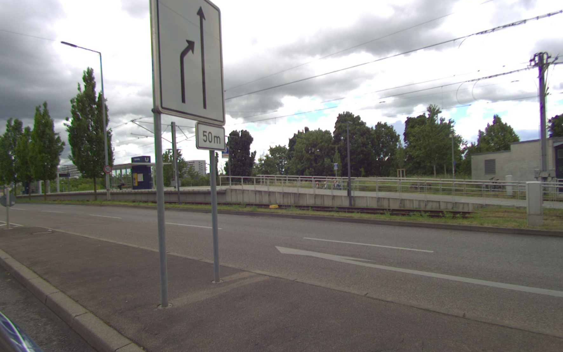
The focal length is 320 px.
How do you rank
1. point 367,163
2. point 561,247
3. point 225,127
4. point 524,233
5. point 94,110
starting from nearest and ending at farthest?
point 225,127 < point 561,247 < point 524,233 < point 94,110 < point 367,163

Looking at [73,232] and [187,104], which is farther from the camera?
[73,232]

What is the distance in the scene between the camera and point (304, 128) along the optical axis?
51479 millimetres

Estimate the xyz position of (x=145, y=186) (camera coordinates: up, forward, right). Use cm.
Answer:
(-105, 3385, -1480)

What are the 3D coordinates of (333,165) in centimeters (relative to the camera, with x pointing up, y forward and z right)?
(129, 3930, 634)

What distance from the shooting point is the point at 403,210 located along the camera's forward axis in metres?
15.3

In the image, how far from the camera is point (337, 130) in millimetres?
43654

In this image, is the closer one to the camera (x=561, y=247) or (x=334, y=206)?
(x=561, y=247)

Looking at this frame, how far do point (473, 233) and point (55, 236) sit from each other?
1099 cm

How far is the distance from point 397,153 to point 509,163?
15.5 m

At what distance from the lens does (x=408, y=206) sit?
53.7 feet

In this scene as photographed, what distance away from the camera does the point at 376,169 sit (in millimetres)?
47233

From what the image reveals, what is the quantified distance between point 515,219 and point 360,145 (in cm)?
3240

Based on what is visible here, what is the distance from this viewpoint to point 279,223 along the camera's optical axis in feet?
37.0

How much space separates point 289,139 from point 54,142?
3186cm

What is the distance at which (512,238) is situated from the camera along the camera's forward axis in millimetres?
7575

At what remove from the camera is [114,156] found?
26448 millimetres

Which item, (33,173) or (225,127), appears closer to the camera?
(225,127)

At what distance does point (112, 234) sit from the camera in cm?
928

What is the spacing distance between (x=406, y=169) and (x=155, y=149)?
40.9 metres

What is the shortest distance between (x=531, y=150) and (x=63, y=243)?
30.1 meters

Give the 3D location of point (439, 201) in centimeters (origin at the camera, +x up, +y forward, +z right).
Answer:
(-121, 1553, 761)

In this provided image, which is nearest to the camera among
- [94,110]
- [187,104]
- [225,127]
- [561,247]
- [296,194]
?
[187,104]
